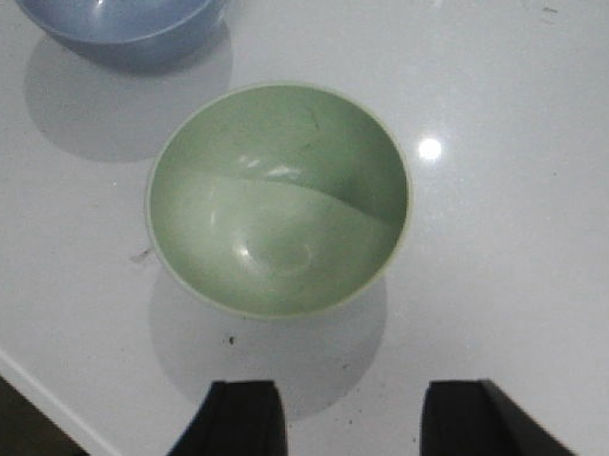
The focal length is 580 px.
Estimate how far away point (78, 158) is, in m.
0.366
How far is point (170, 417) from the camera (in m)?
0.314
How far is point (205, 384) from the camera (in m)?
0.319
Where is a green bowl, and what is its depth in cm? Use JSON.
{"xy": [278, 191], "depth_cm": 34.3}
